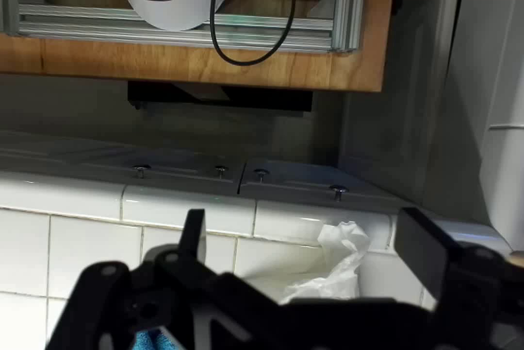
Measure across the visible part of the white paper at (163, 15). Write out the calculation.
Physical span ≈ 9.8 cm
Edge pixels: (139, 15), (208, 15)
Apparent span = 208 - 139 = 69 px
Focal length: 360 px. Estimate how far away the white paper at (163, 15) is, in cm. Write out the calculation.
Depth = focal length · physical span / apparent span = 360 · 9.8 / 69 = 51.1 cm
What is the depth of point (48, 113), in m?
1.359
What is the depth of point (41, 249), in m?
0.431
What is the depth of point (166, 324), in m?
0.115
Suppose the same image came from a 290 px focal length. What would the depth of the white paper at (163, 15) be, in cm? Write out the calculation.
Depth = focal length · physical span / apparent span = 290 · 9.8 / 69 = 41.2 cm
